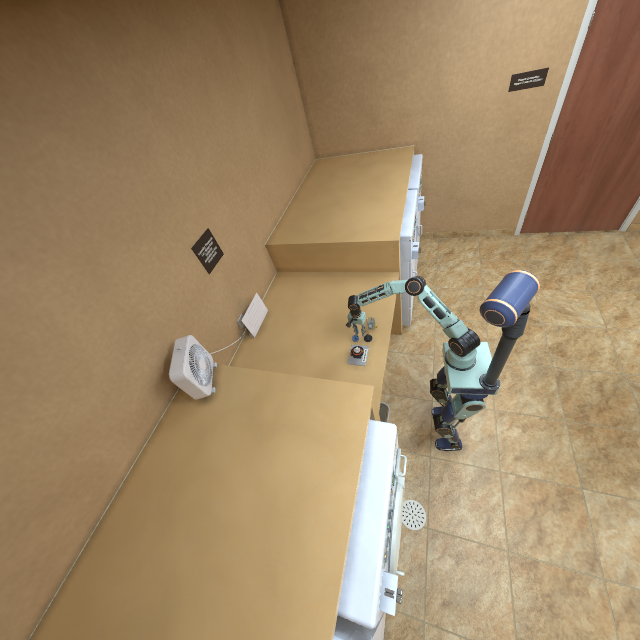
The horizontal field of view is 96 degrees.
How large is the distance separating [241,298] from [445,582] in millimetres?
2272

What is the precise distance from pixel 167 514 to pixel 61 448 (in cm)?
50.7

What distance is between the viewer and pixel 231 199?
2.02m

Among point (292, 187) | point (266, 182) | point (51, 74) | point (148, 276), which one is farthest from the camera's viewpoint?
point (292, 187)

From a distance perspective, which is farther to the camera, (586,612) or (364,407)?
(586,612)

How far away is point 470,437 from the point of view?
2.20m

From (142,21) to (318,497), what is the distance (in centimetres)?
228.1

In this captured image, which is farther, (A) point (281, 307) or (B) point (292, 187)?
(B) point (292, 187)

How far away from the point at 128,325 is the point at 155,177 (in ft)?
2.49

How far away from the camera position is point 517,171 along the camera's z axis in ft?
9.67

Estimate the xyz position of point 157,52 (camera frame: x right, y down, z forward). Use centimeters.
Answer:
(-80.8, -133.1, 142.5)

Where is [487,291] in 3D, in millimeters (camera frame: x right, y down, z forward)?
(1775, -302, 3036)

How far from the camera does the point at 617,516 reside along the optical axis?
174.8cm

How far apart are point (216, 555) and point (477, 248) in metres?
3.75

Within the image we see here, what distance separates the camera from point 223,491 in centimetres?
125.4

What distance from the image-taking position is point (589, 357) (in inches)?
93.44

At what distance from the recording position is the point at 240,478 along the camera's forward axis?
1.27 meters

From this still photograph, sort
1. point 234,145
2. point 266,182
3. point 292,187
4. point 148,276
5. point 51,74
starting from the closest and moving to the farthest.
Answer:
point 51,74, point 148,276, point 234,145, point 266,182, point 292,187

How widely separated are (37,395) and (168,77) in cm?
162.2

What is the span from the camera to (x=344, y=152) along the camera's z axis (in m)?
3.25

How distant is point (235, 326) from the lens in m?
2.15

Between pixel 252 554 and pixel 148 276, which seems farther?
pixel 148 276

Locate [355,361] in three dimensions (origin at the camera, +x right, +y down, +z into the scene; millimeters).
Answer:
(230, 269, 1858)
